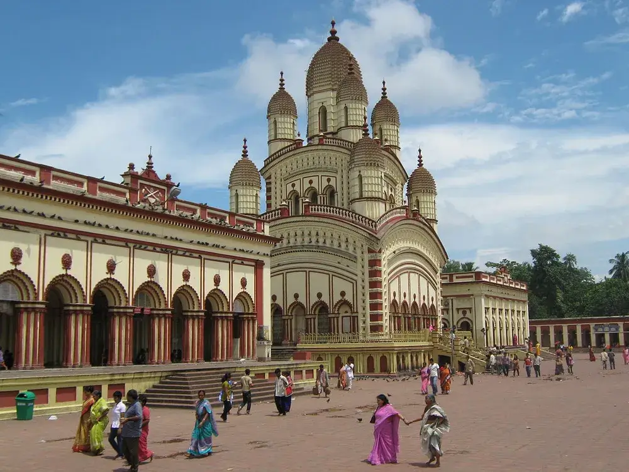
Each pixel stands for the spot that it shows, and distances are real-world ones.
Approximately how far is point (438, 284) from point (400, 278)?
7527 millimetres

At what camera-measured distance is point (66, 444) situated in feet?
46.5

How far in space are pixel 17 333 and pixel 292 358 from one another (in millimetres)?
12730

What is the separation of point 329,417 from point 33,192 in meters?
10.9

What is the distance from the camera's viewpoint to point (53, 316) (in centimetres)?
2472

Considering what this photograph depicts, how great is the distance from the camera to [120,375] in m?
20.6

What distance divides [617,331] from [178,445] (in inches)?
2610

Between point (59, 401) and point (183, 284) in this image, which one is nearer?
point (59, 401)

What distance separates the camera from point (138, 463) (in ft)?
36.9

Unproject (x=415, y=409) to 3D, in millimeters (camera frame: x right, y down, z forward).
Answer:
(2977, 5109, 20938)

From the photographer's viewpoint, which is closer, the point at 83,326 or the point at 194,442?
the point at 194,442

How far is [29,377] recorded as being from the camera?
59.8ft

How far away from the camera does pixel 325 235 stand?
4016 centimetres

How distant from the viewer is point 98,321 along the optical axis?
2697 cm

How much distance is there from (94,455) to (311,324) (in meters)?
27.9

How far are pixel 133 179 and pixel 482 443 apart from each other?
16.2m

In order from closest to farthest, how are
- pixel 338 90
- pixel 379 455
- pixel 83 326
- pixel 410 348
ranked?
pixel 379 455 < pixel 83 326 < pixel 410 348 < pixel 338 90

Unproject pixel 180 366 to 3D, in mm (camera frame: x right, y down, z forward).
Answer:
(-4654, 4523, 24609)

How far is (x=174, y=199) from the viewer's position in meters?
26.9

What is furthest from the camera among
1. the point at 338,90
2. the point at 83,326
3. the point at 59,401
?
the point at 338,90

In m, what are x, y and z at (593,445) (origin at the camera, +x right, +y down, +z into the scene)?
(5.23, 3.93, 13.31)

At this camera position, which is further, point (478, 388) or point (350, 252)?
point (350, 252)

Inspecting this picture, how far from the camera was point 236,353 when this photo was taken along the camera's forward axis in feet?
98.3
